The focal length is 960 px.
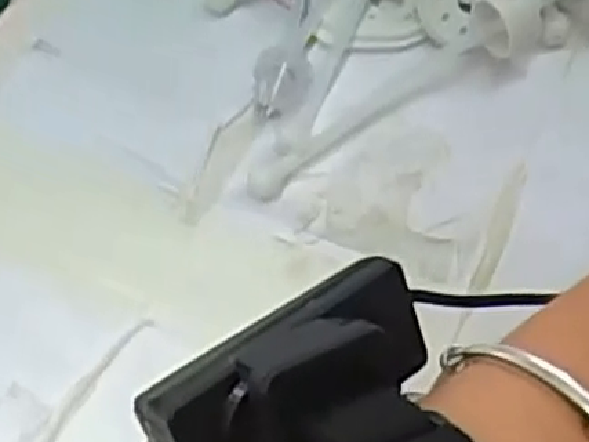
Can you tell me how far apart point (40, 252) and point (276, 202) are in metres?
0.091

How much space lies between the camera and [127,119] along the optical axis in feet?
1.273

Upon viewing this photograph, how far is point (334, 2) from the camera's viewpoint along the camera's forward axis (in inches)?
16.75

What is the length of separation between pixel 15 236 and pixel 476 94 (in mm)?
198

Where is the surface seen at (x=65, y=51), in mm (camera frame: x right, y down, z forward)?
(-96, -71, 403)

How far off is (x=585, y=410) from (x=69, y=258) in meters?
0.207

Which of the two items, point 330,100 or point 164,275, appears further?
point 330,100

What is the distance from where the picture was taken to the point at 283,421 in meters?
0.198

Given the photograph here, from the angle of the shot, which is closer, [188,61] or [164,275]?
[164,275]

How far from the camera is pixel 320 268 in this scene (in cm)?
35.4

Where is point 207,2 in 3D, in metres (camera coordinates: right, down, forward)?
(-0.039, -0.096, 0.429)

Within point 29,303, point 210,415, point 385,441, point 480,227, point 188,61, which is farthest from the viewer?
point 188,61

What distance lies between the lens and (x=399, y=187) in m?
0.384

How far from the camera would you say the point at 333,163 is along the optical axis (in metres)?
0.383

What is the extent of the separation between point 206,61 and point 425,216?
0.118 metres

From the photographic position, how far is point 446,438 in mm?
190

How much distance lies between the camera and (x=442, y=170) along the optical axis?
15.39 inches

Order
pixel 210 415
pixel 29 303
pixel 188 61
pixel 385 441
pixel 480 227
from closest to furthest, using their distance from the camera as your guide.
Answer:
pixel 385 441, pixel 210 415, pixel 29 303, pixel 480 227, pixel 188 61

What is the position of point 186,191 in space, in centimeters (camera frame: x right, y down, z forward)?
(-4.2, -1.1, 37.1)

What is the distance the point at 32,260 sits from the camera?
34.6 cm

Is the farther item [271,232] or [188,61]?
[188,61]

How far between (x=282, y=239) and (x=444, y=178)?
0.074 metres

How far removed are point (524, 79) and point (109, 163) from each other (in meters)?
0.178
